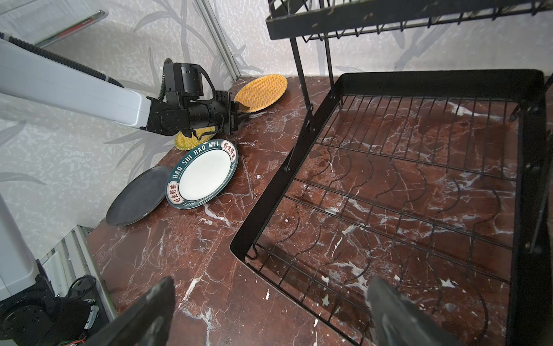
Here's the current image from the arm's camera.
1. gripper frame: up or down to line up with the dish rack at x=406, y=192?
down
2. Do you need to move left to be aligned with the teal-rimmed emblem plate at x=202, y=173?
yes
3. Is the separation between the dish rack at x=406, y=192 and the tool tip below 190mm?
no
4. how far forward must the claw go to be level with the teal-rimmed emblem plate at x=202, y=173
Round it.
about 0.38m
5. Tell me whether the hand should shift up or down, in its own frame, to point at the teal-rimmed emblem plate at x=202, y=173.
down
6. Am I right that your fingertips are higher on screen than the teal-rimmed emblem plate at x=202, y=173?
no
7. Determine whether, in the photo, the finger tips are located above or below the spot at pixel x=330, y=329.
above
